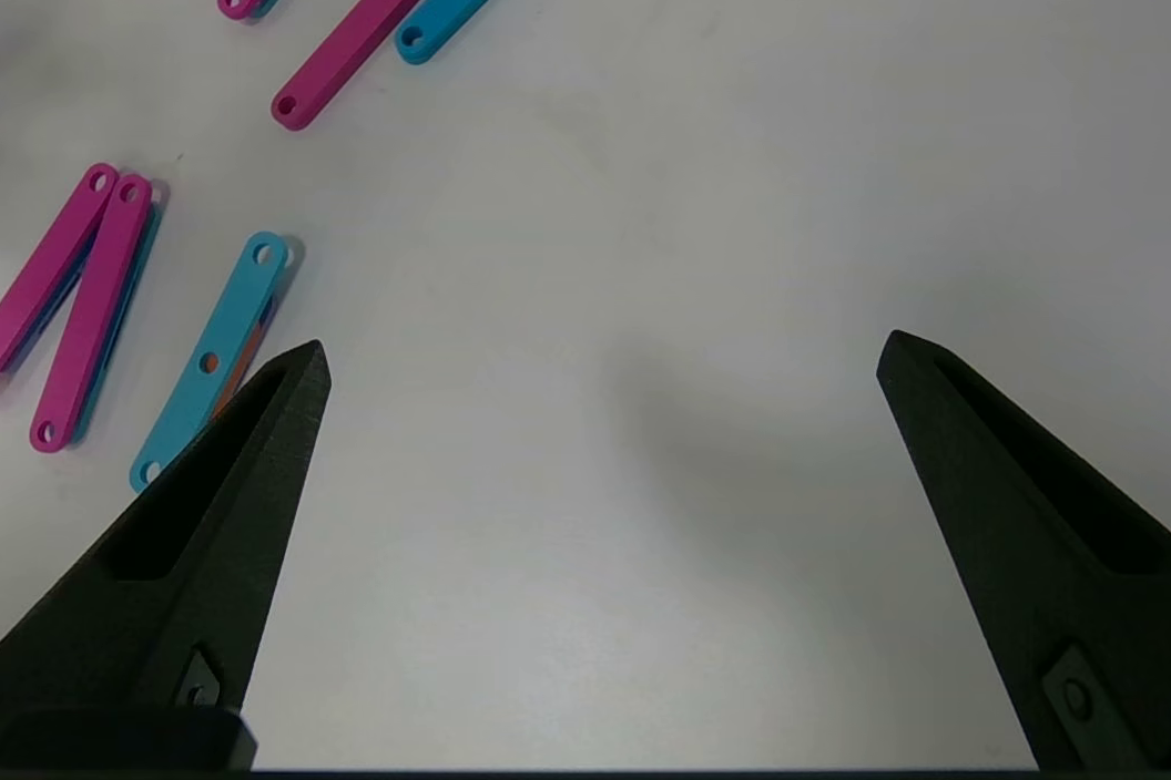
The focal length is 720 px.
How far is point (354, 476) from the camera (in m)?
0.280
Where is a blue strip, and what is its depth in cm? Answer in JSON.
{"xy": [245, 299], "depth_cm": 29.6}
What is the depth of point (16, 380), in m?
0.335
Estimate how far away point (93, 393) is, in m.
0.321
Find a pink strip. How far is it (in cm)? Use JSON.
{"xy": [48, 266], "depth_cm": 32.7}
